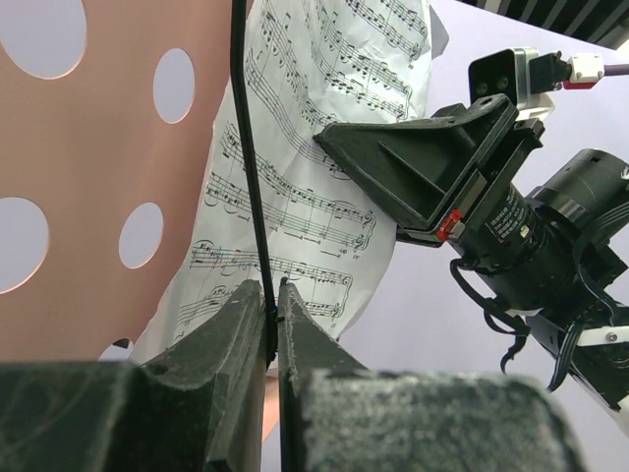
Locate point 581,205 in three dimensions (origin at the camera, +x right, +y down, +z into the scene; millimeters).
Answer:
(177, -21, 294)

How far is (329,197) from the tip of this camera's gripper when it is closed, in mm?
111

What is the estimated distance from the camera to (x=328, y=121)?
0.806 feet

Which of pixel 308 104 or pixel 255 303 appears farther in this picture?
pixel 308 104

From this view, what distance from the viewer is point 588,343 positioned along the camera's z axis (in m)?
0.293

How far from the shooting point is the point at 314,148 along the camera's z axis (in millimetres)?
239

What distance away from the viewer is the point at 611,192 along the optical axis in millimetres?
292

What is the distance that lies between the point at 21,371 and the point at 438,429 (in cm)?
3.2

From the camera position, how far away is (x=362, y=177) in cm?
24.3

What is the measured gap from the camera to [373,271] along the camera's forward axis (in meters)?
0.277

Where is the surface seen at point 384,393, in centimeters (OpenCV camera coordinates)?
(0.5, 1.2, 3.2)

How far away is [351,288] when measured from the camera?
26.8 cm

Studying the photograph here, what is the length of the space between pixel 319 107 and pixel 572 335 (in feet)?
0.739

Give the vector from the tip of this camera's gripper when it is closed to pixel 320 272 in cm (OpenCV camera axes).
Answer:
(1.9, 0.3, 10.4)

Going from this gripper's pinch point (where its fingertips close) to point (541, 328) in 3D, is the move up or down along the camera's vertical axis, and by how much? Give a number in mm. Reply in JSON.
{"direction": "down", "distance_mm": 50}

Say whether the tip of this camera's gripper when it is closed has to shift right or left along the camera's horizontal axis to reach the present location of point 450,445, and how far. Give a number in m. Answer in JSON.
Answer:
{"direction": "right", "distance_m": 0.025}

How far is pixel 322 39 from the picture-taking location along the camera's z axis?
23.1 cm

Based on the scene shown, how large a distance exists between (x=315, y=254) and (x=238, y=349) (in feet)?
0.545

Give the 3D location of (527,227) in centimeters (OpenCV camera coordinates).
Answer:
(13.8, -0.5, 28.6)

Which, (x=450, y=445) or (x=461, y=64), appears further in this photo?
(x=461, y=64)

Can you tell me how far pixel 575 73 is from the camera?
0.285m

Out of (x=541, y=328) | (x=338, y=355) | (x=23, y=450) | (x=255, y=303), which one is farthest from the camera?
(x=541, y=328)

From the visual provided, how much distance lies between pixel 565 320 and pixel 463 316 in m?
0.443

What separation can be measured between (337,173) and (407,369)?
1.918 ft

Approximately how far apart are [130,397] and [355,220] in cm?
23.2

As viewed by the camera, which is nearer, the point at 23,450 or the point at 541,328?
the point at 23,450

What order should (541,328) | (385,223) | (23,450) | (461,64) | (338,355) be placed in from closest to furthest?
(23,450)
(338,355)
(385,223)
(541,328)
(461,64)
